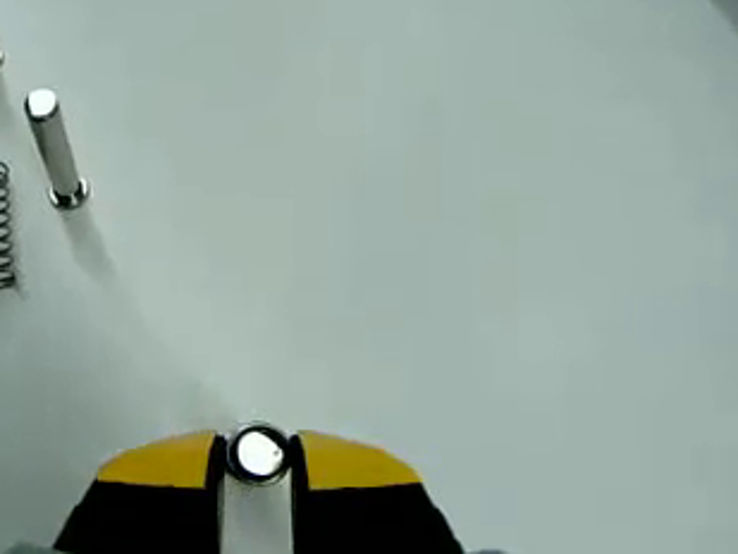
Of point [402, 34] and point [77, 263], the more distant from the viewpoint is point [402, 34].
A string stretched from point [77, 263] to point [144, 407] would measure six centimetres.
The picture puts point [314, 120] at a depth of twenty-three centimetres.
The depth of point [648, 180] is thirty centimetres.
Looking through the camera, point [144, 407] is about sixteen centimetres away.
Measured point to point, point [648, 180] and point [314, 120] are twenty-three centimetres apart.
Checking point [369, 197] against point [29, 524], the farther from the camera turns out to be point [369, 197].
